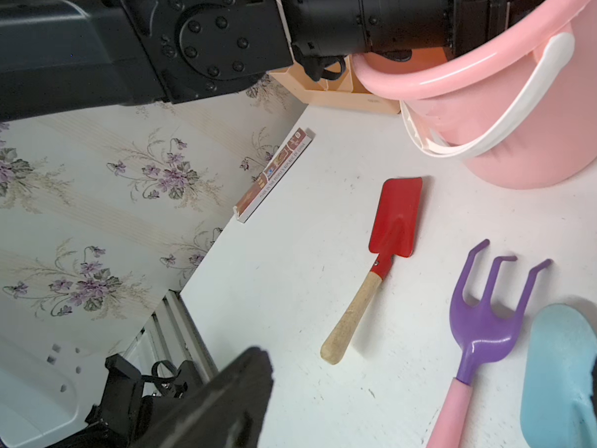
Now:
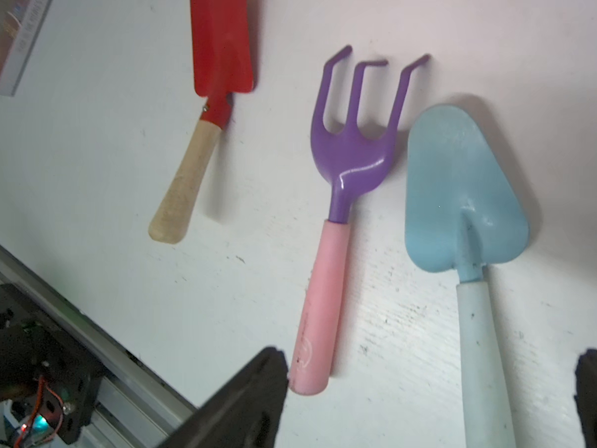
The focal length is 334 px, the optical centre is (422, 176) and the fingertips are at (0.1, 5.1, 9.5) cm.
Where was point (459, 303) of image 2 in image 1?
out of view
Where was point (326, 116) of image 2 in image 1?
[465, 290]
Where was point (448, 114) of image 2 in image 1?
[567, 313]
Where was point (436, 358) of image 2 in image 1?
out of view
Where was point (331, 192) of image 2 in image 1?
[462, 354]
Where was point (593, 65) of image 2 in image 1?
out of view
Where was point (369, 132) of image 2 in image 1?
[498, 311]
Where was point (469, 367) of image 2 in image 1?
out of view
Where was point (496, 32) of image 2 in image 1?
out of view
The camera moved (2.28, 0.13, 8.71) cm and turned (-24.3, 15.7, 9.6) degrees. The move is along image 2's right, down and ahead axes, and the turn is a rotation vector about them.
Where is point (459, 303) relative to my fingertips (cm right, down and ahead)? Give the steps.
In image 1: out of view, so can't triangulate
Depth by eye ~ 18.4 cm
Right of the camera ~ 2.0 cm
Down from the camera ~ 6.5 cm
Offset = (right, down, depth) - fingertips = (2.0, 6.5, 18.4) - (0.1, 5.1, 9.5) = (1.9, 1.4, 8.9) cm
If I closed now, would that point be between the fingertips? no
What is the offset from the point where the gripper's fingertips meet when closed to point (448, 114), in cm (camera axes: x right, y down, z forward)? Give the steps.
In image 1: (567, 313)
Lens distortion: small, but non-square pixels can throw off triangulation
Depth by eye ~ 19.4 cm
Right of the camera ~ 1.5 cm
Down from the camera ~ -3.3 cm
Offset = (right, down, depth) - fingertips = (1.5, -3.3, 19.4) - (0.1, 5.1, 9.5) = (1.4, -8.4, 9.9) cm
If I closed now, would that point be between the fingertips? no
